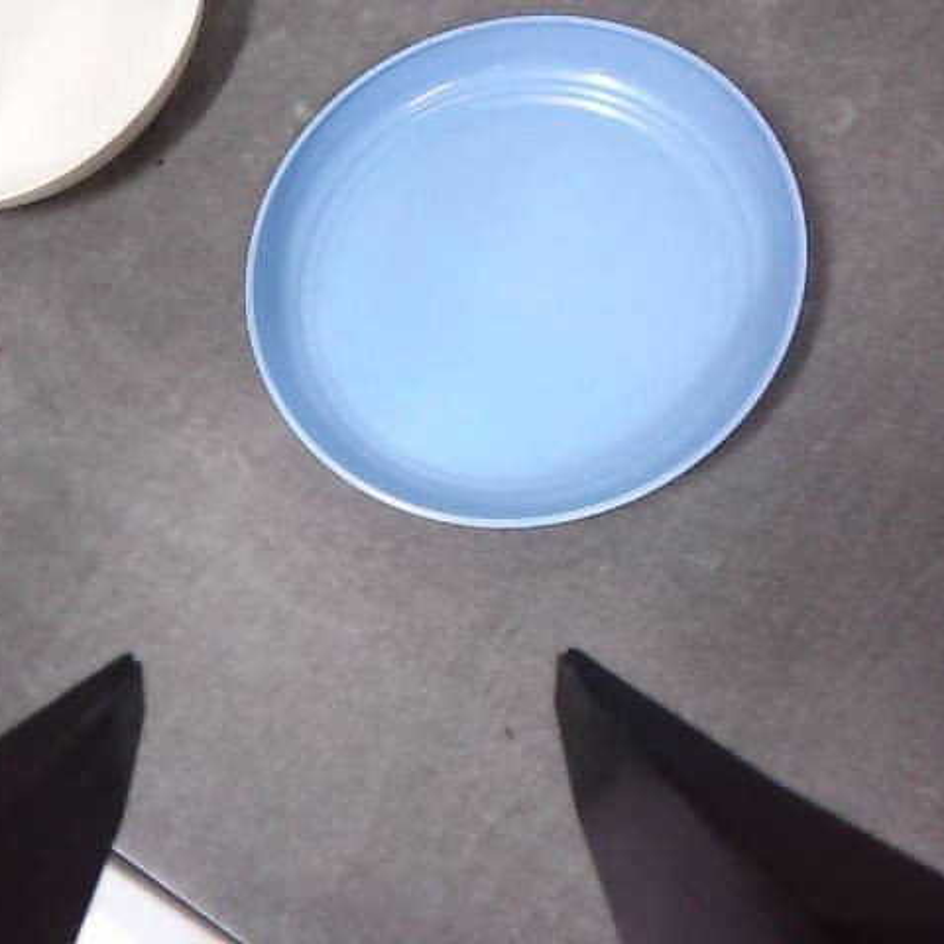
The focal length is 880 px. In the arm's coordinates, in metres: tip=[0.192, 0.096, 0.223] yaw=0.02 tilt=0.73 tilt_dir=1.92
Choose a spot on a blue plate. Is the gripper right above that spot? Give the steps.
Blue plate: pixel (526, 280)
Going straight down, the gripper lands at: (508, 729)
Gap right in the image ≈ 0.016 m
Gap up in the image ≈ 0.166 m
Image right, in the arm's axes = (cos(yaw), sin(yaw)) = (cos(0.02), sin(0.02)) = (1.000, 0.020)
Image up, in the arm's axes = (-sin(yaw), cos(yaw)) = (-0.020, 1.000)
Move = gap right × image right + gap up × image up = 0.016 × (1.000, 0.020) + 0.166 × (-0.020, 1.000) = (0.013, 0.166) m
New position = tip + move = (0.192, 0.096) + (0.013, 0.166) = (0.205, 0.262) m
Distance to move = √(0.013² + 0.166²) = 0.167 m
Lined up (within 0.02 m)? 0.167 ≥ 0.02, so no
